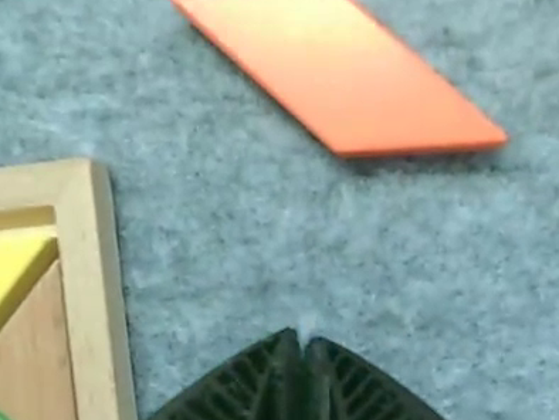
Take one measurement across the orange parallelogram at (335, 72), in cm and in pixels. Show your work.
Physical size: about 2.6 cm
Opposite edges: (295, 118), (378, 23)
Size in the image = sqrt((378 - 295)^2 + (118 - 23)^2) = 126 px
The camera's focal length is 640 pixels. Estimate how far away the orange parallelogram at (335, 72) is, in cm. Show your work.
Distance from the camera = focal length * physical size / size in the image = 640 * 2.6 / 126 = 13.2 cm
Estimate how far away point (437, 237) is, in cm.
13.8
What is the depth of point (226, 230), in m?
0.143
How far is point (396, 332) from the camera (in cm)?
14.0
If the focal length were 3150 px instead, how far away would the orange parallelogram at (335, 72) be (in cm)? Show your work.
Distance from the camera = focal length * physical size / size in the image = 3150 * 2.6 / 126 = 65.0 cm
